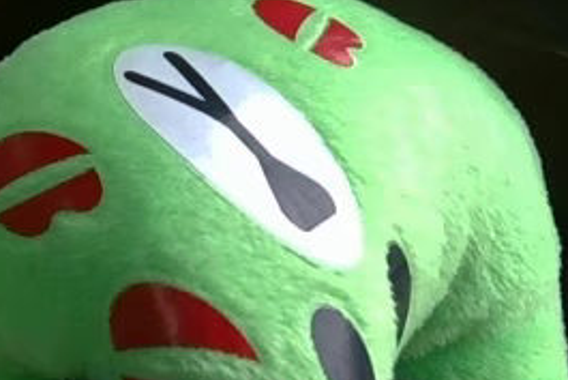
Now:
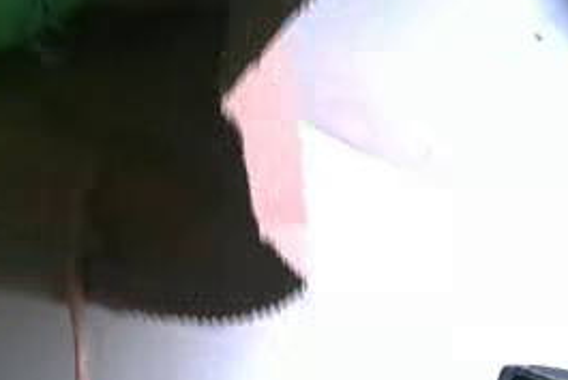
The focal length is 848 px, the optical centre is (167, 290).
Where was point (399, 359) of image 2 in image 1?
out of view
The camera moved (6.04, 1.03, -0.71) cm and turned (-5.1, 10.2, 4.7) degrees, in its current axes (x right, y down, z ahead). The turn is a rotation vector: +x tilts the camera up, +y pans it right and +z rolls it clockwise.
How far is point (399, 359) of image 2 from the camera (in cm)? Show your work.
Match in image 1: out of view, so can't triangulate
Estimated depth ≈ 24.0 cm
